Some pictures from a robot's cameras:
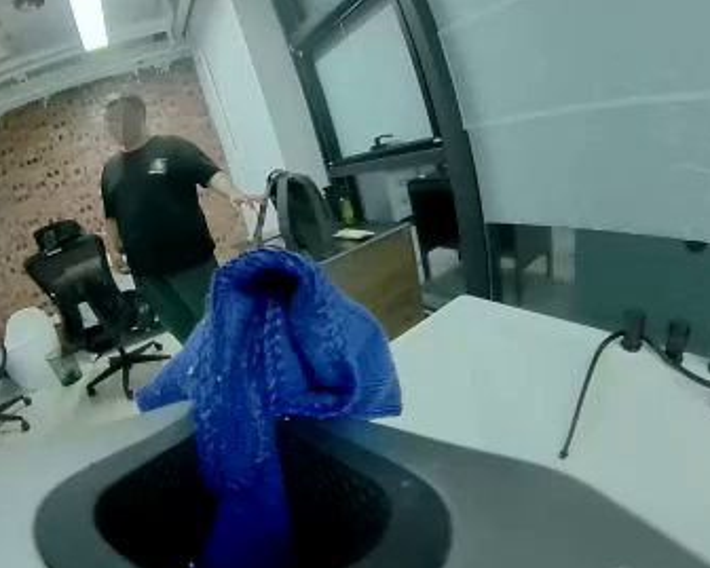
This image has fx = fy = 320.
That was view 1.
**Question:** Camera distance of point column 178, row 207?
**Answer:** ~1.31 m

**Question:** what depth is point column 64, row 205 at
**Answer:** ~1.99 m

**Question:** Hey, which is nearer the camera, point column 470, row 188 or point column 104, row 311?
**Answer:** Point column 470, row 188

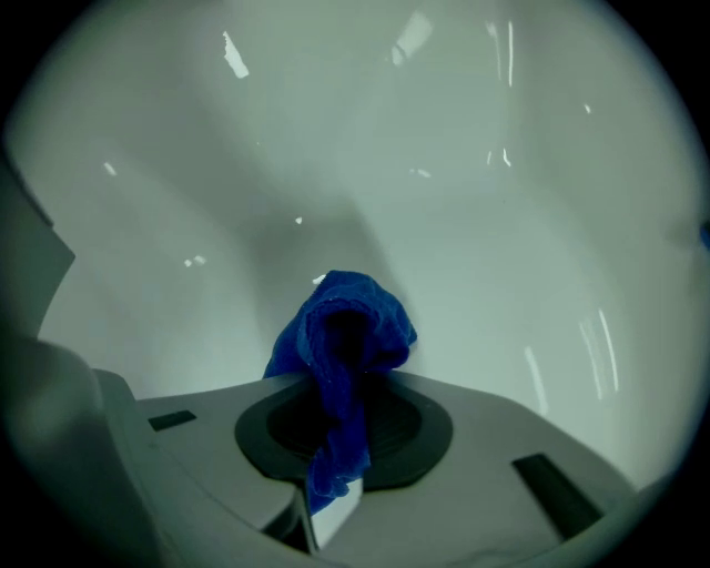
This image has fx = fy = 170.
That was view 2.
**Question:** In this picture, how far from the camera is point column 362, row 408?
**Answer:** ~0.09 m

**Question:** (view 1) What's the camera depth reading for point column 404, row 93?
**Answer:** ~1.34 m

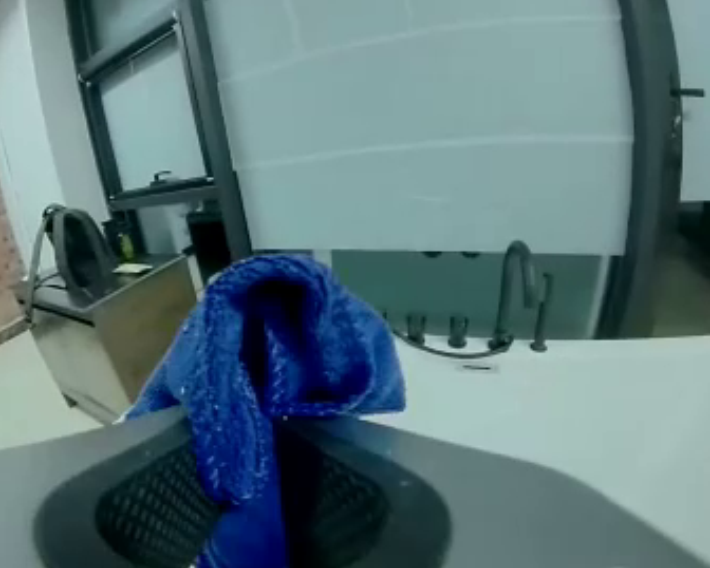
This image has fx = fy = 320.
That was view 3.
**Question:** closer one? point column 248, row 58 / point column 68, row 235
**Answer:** Point column 68, row 235

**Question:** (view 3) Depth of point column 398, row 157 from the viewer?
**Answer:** ~1.13 m

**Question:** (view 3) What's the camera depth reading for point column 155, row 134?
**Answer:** ~1.30 m

